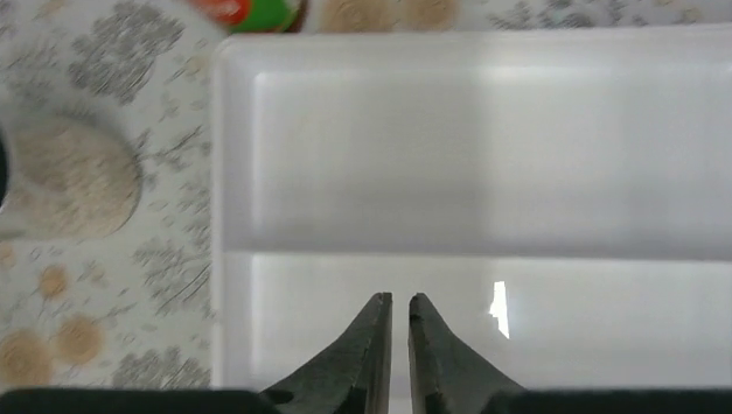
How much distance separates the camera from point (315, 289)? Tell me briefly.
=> 283 millimetres or so.
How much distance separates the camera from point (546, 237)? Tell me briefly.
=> 260 millimetres or so.
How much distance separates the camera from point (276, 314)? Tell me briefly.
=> 287 millimetres or so.
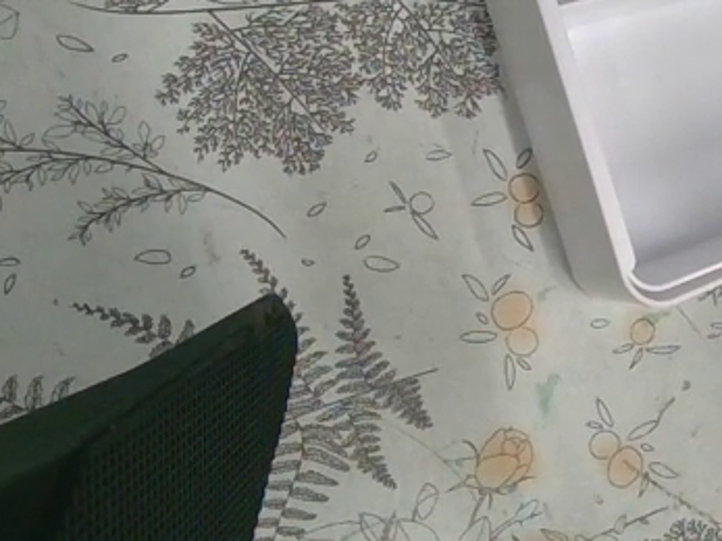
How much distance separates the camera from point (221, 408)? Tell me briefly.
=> 126 millimetres or so.
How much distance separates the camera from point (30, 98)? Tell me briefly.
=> 251 millimetres or so.
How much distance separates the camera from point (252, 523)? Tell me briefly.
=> 140 millimetres or so.
